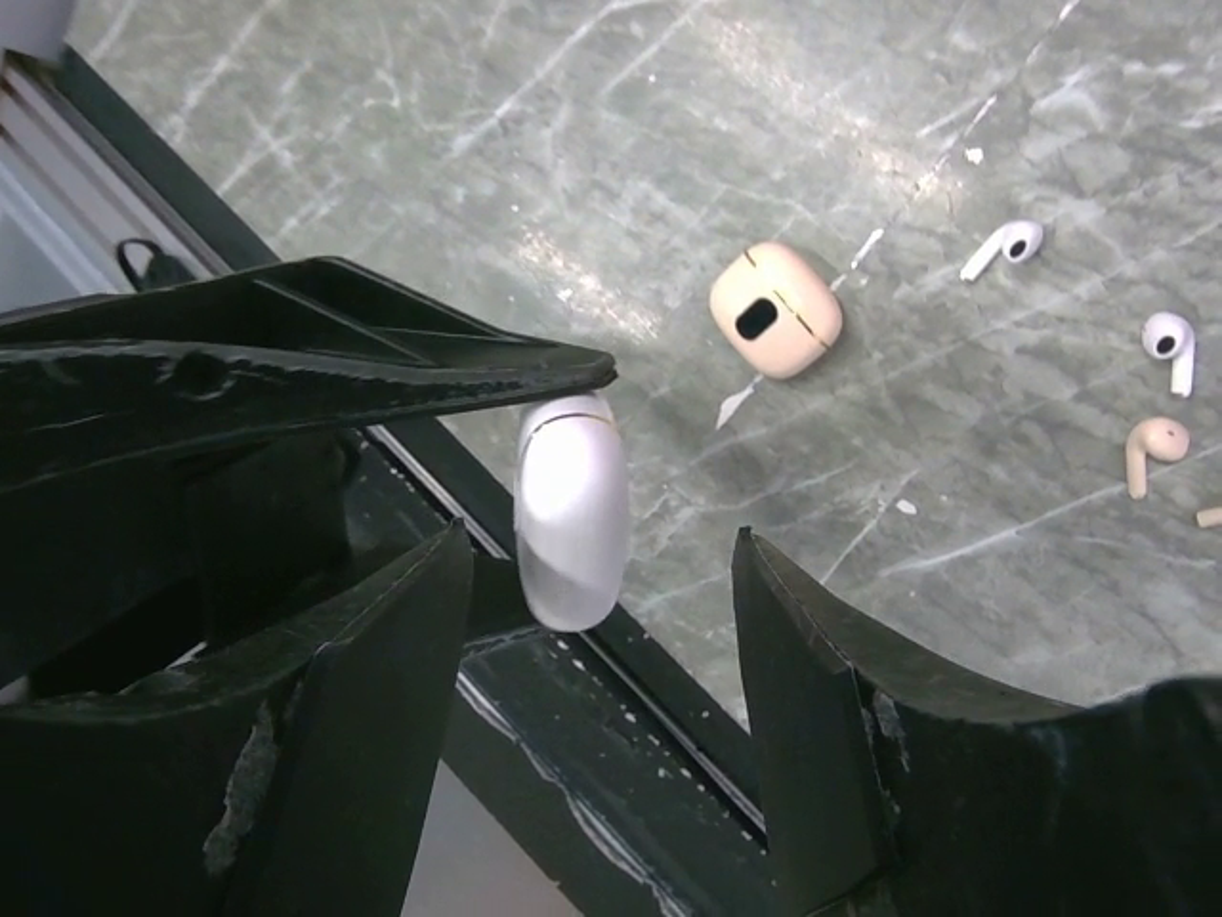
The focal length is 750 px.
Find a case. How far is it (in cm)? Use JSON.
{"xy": [569, 512], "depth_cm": 15.6}
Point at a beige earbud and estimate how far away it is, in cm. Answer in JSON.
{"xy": [1152, 447], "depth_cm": 27.1}
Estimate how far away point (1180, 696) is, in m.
0.03
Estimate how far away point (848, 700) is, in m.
0.07
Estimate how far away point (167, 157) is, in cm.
48.0
